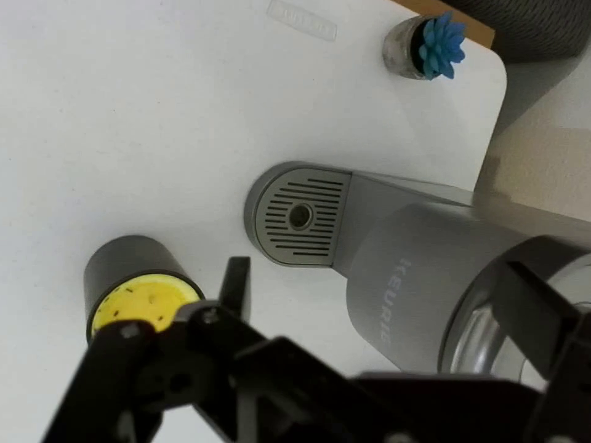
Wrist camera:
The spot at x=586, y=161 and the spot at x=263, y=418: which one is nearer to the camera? The spot at x=263, y=418
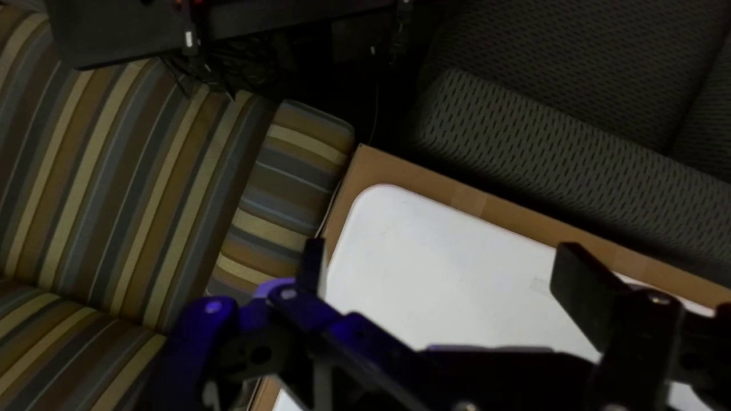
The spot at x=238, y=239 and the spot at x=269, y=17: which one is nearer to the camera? The spot at x=269, y=17
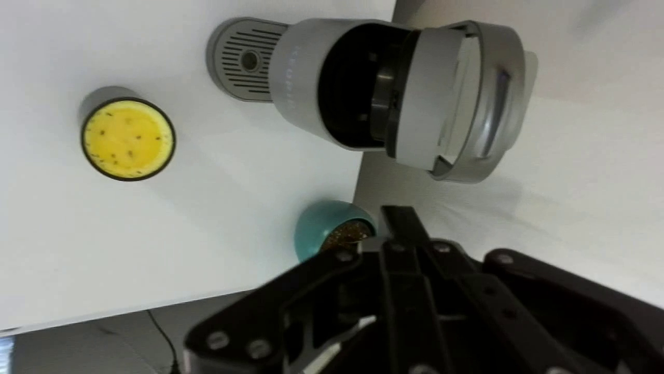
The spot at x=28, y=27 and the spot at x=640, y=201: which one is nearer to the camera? The spot at x=28, y=27
